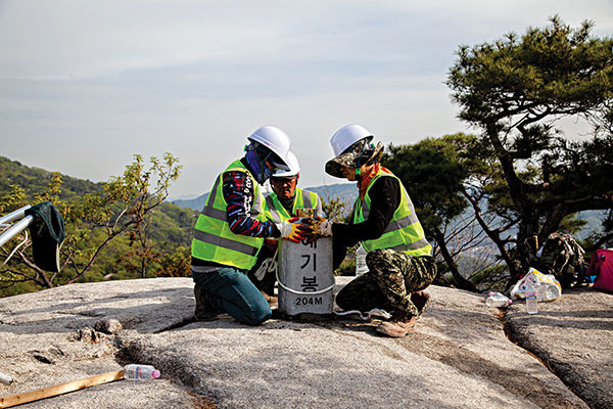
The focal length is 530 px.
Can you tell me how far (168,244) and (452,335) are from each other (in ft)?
29.6

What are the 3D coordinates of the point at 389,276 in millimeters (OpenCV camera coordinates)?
(669, 579, 4277)

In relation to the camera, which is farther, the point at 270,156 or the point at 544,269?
the point at 544,269

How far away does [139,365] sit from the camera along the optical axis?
11.2 ft

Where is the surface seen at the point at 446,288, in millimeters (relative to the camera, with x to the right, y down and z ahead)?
(1838, 1103, 6961)

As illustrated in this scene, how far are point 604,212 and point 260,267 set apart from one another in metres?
6.85

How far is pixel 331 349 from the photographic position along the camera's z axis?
12.3 feet

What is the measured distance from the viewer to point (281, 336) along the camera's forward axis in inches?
156

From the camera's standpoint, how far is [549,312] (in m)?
5.49

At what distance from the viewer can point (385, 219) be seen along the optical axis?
172 inches

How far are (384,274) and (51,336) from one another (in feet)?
8.90

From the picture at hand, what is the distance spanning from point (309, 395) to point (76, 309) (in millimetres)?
3215

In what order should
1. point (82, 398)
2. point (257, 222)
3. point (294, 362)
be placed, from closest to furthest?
point (82, 398) < point (294, 362) < point (257, 222)

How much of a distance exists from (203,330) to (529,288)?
12.2 ft

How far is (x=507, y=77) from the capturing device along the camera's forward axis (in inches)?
347

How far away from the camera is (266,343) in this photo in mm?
3807

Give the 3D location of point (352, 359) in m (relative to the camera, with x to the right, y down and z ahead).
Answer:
(0.31, 1.04, 3.59)

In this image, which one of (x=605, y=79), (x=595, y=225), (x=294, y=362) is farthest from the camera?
(x=595, y=225)

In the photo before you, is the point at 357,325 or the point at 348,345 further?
the point at 357,325

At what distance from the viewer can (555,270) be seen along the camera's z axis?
6.52 metres

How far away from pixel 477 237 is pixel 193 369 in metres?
9.36

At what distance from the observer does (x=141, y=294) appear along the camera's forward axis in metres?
5.88
